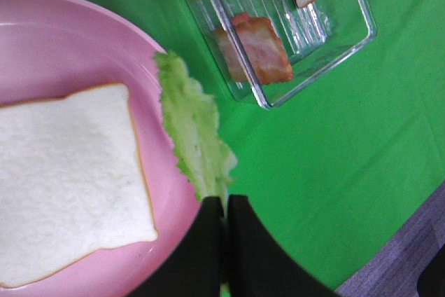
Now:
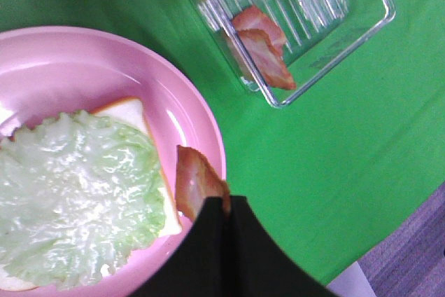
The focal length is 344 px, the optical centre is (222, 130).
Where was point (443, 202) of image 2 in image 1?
[398, 251]
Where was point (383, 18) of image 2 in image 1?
[365, 37]
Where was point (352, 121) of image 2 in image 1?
[332, 140]
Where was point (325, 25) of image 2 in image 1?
[309, 43]
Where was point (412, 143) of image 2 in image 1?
[386, 169]
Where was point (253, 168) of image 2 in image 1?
[235, 178]
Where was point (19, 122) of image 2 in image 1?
out of view
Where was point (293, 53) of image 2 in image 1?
hidden
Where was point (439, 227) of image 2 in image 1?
[395, 277]
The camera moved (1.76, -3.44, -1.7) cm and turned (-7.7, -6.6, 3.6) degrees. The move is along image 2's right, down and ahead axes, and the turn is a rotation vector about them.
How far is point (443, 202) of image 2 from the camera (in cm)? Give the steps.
In image 1: (398, 251)
Lens distortion: small
Without the rotation = (398, 251) rotated by (7.7, 6.6, -3.6) degrees = (450, 195)
Parallax in x = 450 - 443 = 7 px, too small to triangulate
Depth ≈ 146.9 cm
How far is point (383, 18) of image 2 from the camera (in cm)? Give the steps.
In image 1: (365, 37)
Lens distortion: small
Without the rotation = (365, 37) rotated by (7.7, 6.6, -3.6) degrees = (414, -33)
Parallax in y = -33 - 18 = -51 px
Pixels from centre = -33 - 130 = -163 px
Depth = (focal length * move down - pixels from centre * move ahead) / parallax = (344 * (-3.44) - (-163) * (-1.7)) / (-51) = (-1183.36 - 277.1) / (-51) = -1460.46 / (-51) = 28.6 cm
